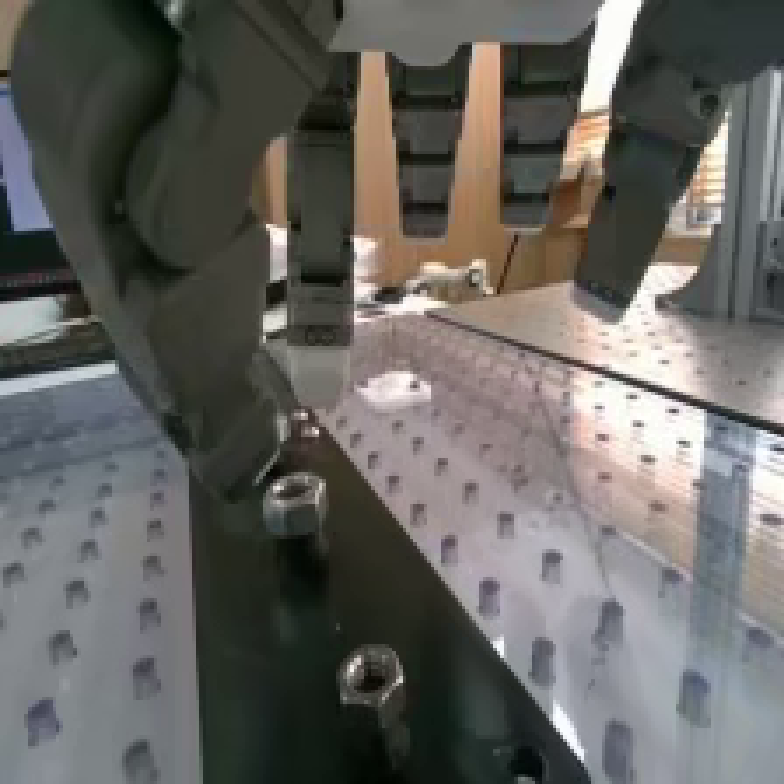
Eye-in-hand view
need width of the larger nut at (295, 505)
In millimeters, please.
Answer:
20
Quick one: depth of the larger nut at (295, 505), in millimeters?
Answer:
148
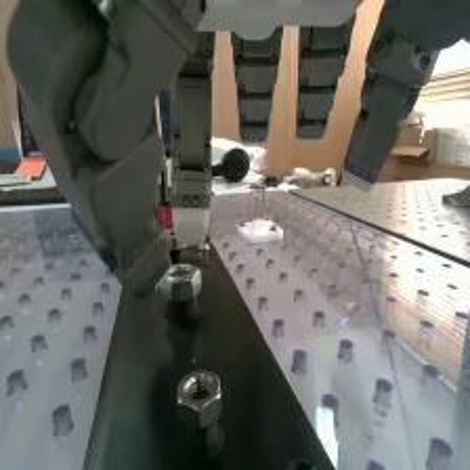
Quick one: depth of the larger nut at (200, 393), in millimeters?
Answer:
86
